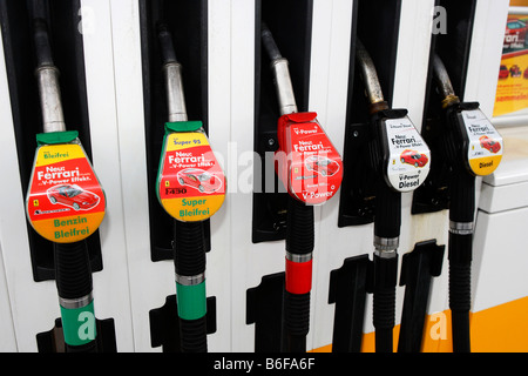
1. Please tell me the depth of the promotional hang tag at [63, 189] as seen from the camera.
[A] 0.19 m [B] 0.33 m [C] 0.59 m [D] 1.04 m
[D]
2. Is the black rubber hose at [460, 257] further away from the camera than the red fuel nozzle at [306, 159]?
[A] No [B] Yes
[B]
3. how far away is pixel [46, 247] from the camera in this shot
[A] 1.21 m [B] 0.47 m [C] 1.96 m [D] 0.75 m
[A]
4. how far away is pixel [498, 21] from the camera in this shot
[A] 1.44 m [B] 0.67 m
[A]
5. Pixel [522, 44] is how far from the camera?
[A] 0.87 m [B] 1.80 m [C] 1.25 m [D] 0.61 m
[B]
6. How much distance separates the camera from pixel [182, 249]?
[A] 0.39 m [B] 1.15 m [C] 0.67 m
[B]
